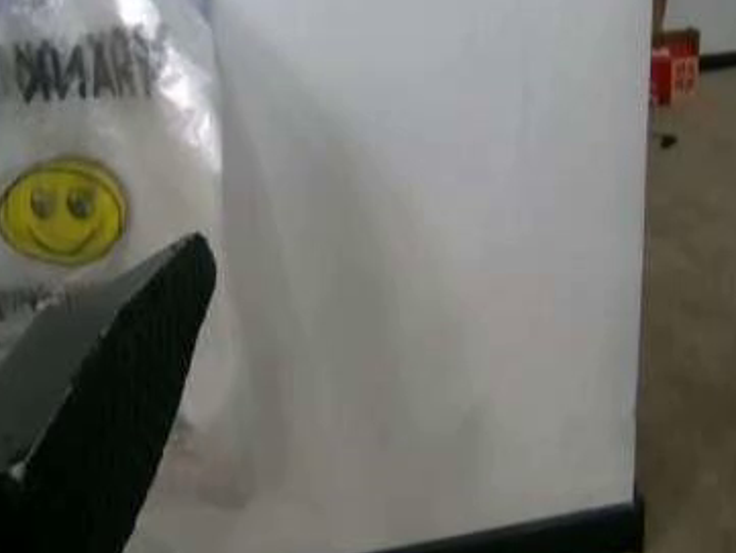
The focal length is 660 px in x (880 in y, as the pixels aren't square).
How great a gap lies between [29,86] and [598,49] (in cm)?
47.2

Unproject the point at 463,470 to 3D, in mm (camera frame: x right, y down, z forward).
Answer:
(100, 150, 686)

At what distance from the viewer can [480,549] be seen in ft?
2.327

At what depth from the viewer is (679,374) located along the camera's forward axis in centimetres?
100.3

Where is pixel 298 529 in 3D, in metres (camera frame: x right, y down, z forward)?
(-0.069, 0.193, 0.689)

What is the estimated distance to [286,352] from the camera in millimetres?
635

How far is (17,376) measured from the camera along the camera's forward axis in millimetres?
88

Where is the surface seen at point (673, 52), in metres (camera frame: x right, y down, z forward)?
(1.135, -0.623, 2.358)

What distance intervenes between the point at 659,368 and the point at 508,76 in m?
0.605

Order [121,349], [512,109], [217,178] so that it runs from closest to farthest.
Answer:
1. [121,349]
2. [217,178]
3. [512,109]

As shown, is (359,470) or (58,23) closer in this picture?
(58,23)

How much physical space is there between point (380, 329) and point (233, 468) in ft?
0.600

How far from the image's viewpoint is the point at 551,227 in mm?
623

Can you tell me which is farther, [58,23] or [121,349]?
[58,23]

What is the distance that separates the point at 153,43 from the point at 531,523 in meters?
0.517

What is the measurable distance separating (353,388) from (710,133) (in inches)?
71.59

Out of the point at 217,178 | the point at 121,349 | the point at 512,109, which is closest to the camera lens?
the point at 121,349

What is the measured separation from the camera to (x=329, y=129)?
0.584m

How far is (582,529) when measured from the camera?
71.3 centimetres

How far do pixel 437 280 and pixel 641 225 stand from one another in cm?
20.5

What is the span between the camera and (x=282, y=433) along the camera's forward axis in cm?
65.8

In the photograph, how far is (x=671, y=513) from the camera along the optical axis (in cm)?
77.6

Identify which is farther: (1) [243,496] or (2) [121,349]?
(1) [243,496]
